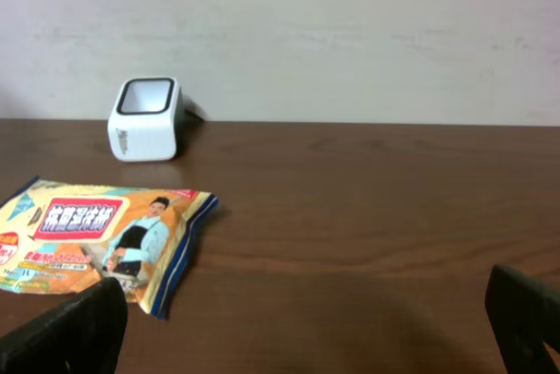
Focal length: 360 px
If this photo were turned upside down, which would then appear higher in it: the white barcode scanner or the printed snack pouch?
The printed snack pouch
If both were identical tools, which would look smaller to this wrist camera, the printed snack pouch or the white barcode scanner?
The white barcode scanner
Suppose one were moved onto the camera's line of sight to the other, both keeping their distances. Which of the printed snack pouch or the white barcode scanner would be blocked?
The white barcode scanner
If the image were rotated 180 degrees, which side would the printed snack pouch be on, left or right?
Right
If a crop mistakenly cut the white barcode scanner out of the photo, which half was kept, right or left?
Right
